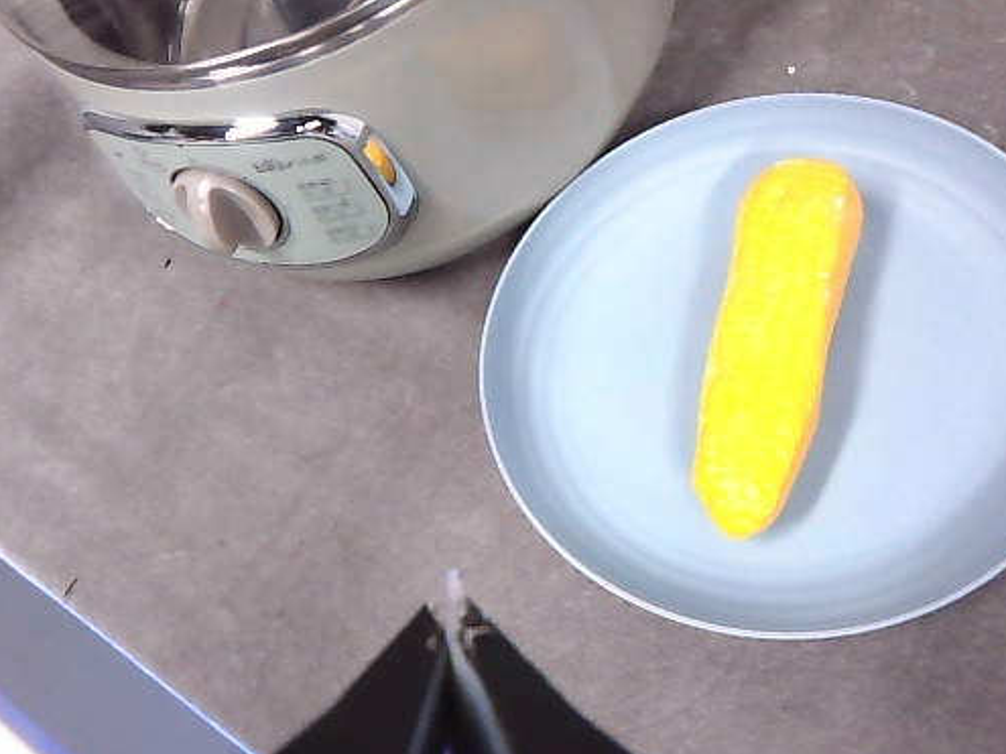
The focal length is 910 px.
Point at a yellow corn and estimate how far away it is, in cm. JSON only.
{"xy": [803, 212], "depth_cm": 30.5}
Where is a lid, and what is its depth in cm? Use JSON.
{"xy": [135, 25], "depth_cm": 36.4}
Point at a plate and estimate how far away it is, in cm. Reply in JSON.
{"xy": [948, 452], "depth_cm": 30.0}
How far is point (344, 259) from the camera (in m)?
0.346
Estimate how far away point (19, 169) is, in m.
0.494
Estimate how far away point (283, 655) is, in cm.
35.0
